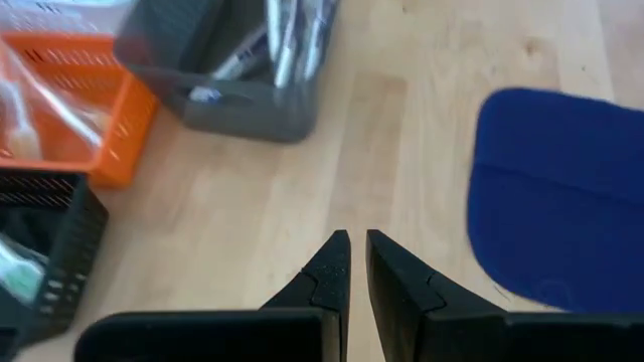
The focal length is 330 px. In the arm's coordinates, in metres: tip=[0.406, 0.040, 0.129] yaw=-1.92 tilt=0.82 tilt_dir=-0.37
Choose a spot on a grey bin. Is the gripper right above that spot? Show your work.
Grey bin: at (258, 111)
Spot straight below the gripper: (336, 297)
Error right in the picture ≈ -0.055 m
Error up in the picture ≈ 0.115 m
Picture right, in the arm's axes = (cos(yaw), sin(yaw)) = (cos(-1.92), sin(-1.92)) = (-0.342, -0.940)
Picture up, in the arm's axes = (-sin(yaw), cos(yaw)) = (0.940, -0.342)
Move = error right × picture right + error up × picture up = -0.055 × (-0.342, -0.940) + 0.115 × (0.940, -0.342) = (0.127, 0.012) m
Goal = tip + move = (0.406, 0.040) + (0.127, 0.012) = (0.533, 0.052) m
Distance to move = √(0.127² + 0.012²) = 0.128 m
Lined up (within 0.02 m)? 0.128 ≥ 0.02, so no
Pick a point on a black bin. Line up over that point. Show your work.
Black bin: at (47, 199)
Spot straight below the gripper: (336, 297)
Error right in the picture ≈ -0.209 m
Error up in the picture ≈ 0.065 m
Picture right, in the arm's axes = (cos(yaw), sin(yaw)) = (cos(-1.92), sin(-1.92)) = (-0.342, -0.940)
Picture up, in the arm's axes = (-sin(yaw), cos(yaw)) = (0.940, -0.342)
Move = error right × picture right + error up × picture up = -0.209 × (-0.342, -0.940) + 0.065 × (0.940, -0.342) = (0.133, 0.174) m
Goal = tip + move = (0.406, 0.040) + (0.133, 0.174) = (0.539, 0.214) m
Distance to move = √(0.133² + 0.174²) = 0.219 m
Already lined up (within 0.02 m)? 0.219 ≥ 0.02, so no
